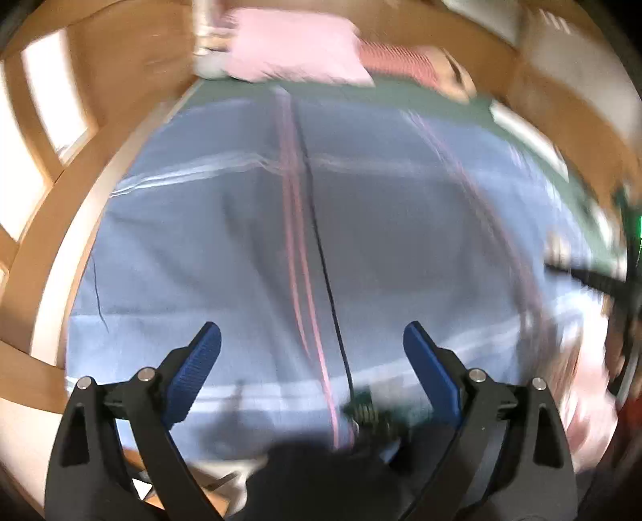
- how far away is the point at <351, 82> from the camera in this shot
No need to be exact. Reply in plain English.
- The estimated depth of the point at <351, 82> from the camera is 65 centimeters.
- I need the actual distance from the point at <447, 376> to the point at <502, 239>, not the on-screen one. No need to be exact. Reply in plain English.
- The actual distance between the point at <447, 376> and the point at <502, 239> is close to 38 centimeters.
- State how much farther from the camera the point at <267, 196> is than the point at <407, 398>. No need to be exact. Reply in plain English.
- The point at <267, 196> is farther from the camera than the point at <407, 398> by 12 centimeters.
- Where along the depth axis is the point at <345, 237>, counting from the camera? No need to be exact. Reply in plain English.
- The estimated depth of the point at <345, 237> from the camera is 29 centimeters.
